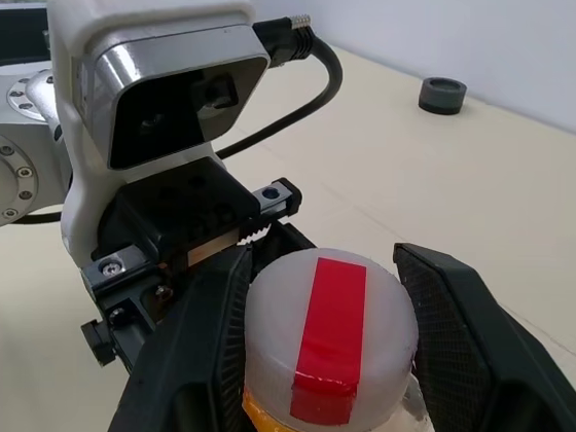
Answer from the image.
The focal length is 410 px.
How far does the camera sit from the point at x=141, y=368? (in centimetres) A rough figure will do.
I'd say 6 centimetres.
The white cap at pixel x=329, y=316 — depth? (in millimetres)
Looks like 81 millimetres.
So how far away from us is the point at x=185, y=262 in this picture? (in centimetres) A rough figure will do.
About 13 centimetres from the camera.
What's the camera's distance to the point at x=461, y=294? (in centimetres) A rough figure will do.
The point at x=461, y=294 sits about 7 centimetres away.
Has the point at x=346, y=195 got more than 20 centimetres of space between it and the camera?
Yes.
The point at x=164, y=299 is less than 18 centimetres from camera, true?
Yes.
